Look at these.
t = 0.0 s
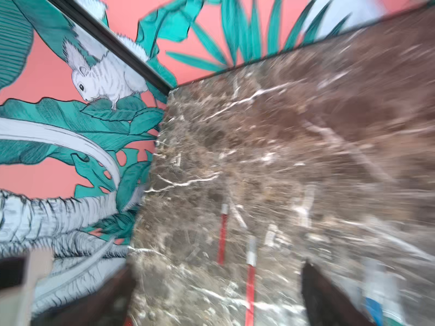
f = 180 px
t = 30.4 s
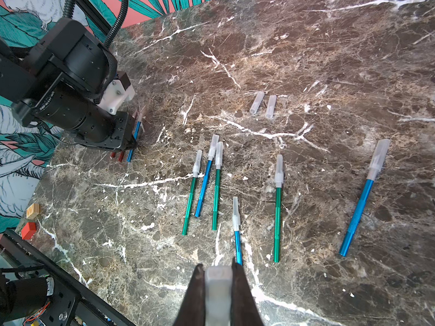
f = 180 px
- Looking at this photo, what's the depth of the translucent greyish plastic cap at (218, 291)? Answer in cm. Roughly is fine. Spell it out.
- Eight centimetres.
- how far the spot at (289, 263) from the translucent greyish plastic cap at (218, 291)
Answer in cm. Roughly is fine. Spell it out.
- Twenty centimetres.
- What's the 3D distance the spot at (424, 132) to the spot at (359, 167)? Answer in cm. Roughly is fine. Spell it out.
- Eight centimetres.
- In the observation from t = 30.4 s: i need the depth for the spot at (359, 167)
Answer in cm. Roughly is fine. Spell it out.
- Twenty-four centimetres.
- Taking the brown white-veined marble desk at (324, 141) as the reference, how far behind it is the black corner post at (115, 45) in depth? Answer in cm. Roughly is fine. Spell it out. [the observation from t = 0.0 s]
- Twenty-two centimetres.
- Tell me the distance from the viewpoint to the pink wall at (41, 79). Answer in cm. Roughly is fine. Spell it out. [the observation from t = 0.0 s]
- Forty-two centimetres.
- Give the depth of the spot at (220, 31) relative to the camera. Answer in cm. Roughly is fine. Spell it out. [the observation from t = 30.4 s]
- Forty-five centimetres.
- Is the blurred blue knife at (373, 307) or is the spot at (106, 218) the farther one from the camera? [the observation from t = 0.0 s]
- The spot at (106, 218).
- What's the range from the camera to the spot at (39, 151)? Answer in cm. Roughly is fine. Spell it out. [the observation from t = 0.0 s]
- Forty-two centimetres.
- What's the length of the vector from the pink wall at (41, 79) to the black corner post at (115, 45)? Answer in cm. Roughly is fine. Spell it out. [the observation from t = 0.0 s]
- Twenty-two centimetres.
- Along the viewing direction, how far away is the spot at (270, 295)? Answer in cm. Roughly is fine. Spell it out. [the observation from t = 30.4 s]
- Twenty-three centimetres.
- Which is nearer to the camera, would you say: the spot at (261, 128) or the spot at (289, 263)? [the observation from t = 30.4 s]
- The spot at (289, 263).
